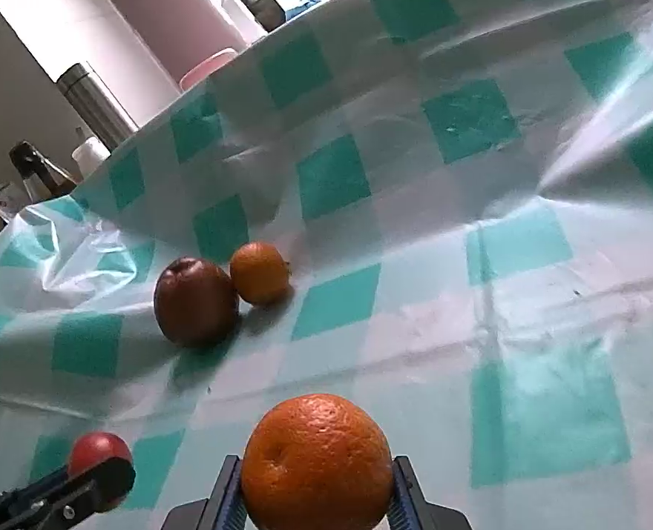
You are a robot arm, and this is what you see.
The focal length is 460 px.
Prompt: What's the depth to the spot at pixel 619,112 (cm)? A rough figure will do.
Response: About 22 centimetres.

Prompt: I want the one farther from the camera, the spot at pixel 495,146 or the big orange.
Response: The spot at pixel 495,146.

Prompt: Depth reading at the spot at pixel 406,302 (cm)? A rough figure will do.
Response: About 24 centimetres.

